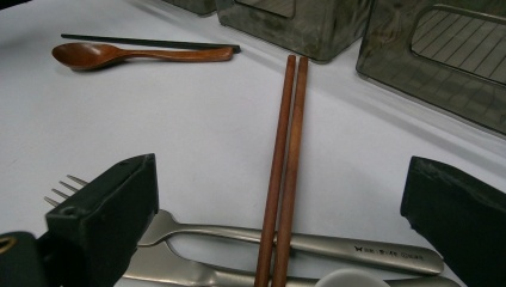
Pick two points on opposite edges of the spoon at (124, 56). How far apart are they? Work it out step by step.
Real size ≈ 17.7 cm
Edges: (54, 56), (230, 56)
Size in pixels = 230 - 54 = 176 px
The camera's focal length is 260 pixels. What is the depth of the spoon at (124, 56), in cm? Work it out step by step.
Distance = focal length · real size / size in pixels = 260 · 17.7 / 176 = 26.1 cm
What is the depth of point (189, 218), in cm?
14.5
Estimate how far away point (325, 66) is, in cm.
22.3
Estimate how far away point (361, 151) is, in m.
0.162
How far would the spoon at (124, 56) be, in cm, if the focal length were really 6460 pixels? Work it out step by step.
Distance = focal length · real size / size in pixels = 6460 · 17.7 / 176 = 649.7 cm
